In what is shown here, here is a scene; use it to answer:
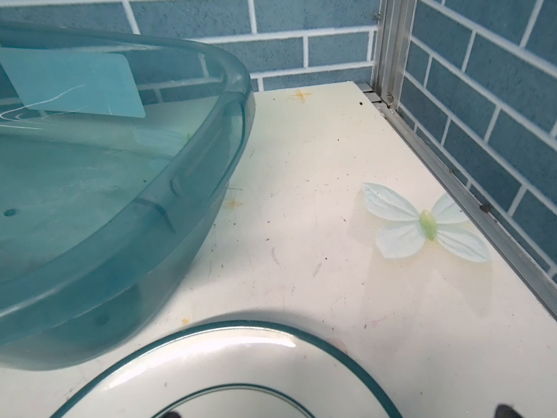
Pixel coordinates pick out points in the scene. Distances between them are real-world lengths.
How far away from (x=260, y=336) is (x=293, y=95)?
0.310m

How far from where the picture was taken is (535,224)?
25.3 centimetres

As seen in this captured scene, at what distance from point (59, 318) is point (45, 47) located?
283mm

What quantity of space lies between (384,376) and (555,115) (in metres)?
0.239

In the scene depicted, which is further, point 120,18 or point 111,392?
point 120,18

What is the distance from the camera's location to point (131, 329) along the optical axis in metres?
0.189

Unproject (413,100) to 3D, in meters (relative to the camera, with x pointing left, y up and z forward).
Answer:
(-0.188, 0.138, 0.417)

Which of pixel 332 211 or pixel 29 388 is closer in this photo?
pixel 29 388

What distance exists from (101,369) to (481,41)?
39.7cm

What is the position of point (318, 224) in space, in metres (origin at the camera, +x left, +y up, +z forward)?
(-0.035, -0.013, 0.247)

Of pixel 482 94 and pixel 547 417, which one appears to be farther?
pixel 482 94

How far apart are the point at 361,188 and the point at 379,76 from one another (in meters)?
0.247

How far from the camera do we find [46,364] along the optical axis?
17.5cm

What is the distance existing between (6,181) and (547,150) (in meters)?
0.456

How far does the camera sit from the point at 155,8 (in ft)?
1.251

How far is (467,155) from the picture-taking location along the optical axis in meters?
0.331

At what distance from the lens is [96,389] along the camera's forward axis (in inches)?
6.30

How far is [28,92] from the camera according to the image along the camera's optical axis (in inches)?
13.38

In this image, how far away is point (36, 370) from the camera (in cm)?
18.2

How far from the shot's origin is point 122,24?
386 millimetres

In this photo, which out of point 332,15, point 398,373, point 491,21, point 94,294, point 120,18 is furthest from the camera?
point 332,15

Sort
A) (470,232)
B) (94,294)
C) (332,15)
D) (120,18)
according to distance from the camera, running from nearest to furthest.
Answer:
(94,294) < (470,232) < (120,18) < (332,15)

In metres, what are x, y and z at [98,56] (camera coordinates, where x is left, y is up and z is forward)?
(0.146, 0.117, 0.307)
